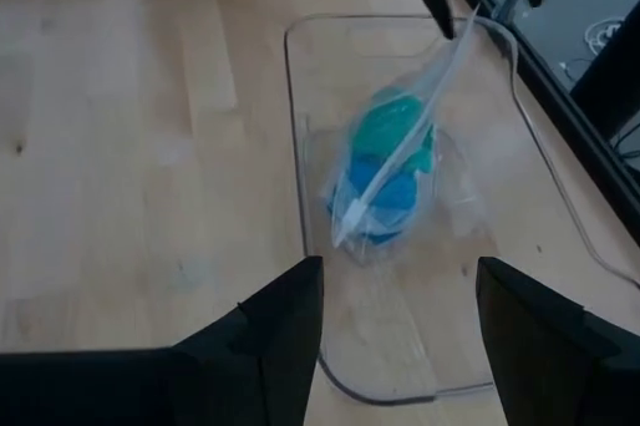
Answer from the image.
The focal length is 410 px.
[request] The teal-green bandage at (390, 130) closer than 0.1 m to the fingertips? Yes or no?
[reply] No.
